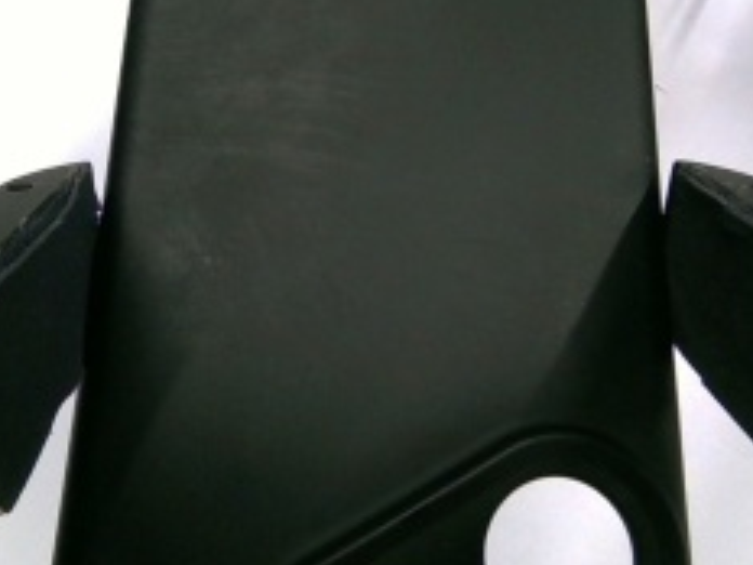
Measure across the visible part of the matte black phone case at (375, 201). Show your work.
Physical size ≈ 7.1 cm
Edge pixels: (105, 201), (657, 201)
Apparent size = 657 − 105 = 552 px
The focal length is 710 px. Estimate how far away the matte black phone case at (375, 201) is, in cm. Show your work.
Depth = focal length × physical size / apparent size = 710 × 7.1 / 552 = 9.1 cm
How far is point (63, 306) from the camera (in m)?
0.082
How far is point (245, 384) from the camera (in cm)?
8.1
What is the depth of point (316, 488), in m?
0.078
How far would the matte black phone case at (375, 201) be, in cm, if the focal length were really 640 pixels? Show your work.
Depth = focal length × physical size / apparent size = 640 × 7.1 / 552 = 8.2 cm
